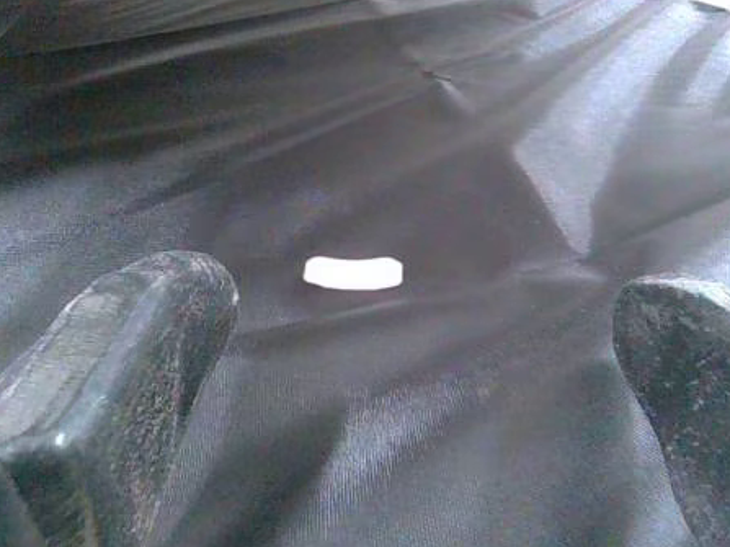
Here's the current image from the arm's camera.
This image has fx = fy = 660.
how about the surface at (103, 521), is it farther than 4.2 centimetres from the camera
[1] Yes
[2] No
[1]

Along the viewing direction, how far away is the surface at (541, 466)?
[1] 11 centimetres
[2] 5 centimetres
[1]

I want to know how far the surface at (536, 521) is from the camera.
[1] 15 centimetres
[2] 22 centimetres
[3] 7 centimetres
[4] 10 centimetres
[4]

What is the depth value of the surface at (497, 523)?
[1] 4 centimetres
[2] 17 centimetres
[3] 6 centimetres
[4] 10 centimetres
[4]

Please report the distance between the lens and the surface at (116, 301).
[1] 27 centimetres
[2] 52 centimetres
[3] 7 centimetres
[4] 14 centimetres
[3]

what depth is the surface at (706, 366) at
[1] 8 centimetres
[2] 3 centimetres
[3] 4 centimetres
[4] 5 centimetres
[1]

